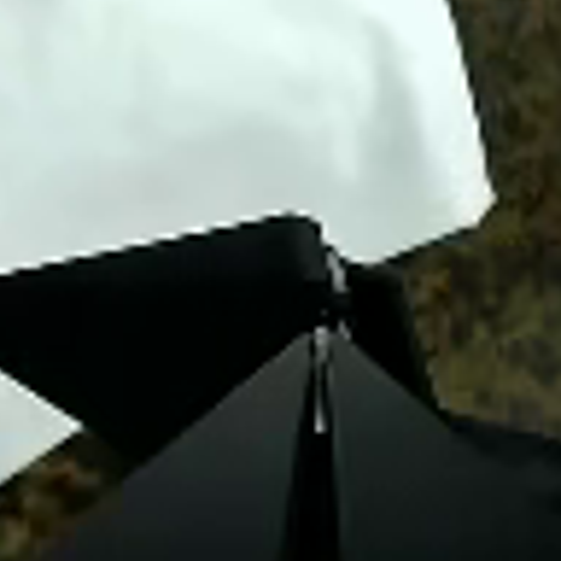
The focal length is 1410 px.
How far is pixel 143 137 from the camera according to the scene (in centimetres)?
43.9

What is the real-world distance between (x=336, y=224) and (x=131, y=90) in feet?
0.302

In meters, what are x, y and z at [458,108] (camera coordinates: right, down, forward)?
(0.067, -0.065, 0.524)

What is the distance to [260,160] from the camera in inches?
18.38

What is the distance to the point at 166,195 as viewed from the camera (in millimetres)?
444

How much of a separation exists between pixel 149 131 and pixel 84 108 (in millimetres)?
24

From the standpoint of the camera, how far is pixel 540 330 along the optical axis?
0.558 m

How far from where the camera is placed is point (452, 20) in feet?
1.727

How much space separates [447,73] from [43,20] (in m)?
0.168

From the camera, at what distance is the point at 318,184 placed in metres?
0.482

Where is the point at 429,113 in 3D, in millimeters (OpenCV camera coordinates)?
(55, -61, 515)

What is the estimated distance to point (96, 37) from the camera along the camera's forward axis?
0.429 meters

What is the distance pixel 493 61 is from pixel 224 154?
0.452 ft

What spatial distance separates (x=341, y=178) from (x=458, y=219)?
0.198ft

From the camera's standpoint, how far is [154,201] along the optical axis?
44.1cm

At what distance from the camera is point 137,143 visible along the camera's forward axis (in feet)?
1.433

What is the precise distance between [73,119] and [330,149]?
101mm

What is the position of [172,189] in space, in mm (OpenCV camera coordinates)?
(-34, -29, 445)
